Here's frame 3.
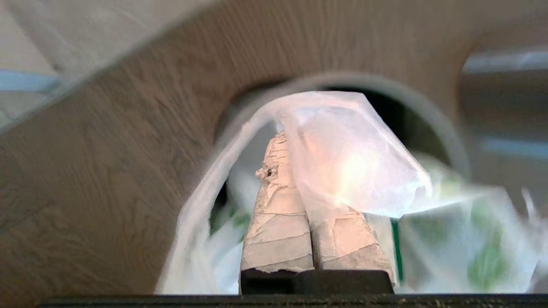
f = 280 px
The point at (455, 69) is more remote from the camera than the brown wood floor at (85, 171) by 3 inches.
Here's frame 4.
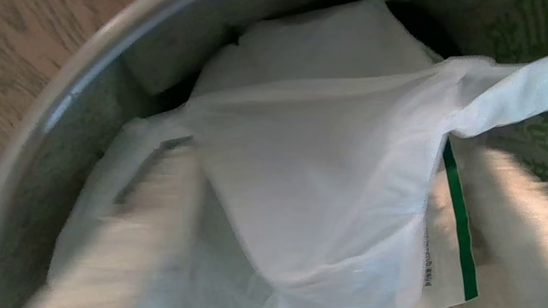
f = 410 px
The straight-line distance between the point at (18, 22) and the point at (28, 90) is 2 inches.
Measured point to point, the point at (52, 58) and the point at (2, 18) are 2 inches apart.
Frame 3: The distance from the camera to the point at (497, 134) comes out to 20 inches.
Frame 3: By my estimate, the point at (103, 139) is 18 inches from the camera.
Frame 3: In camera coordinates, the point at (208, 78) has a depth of 18 inches.
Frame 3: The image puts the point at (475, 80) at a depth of 20 inches.
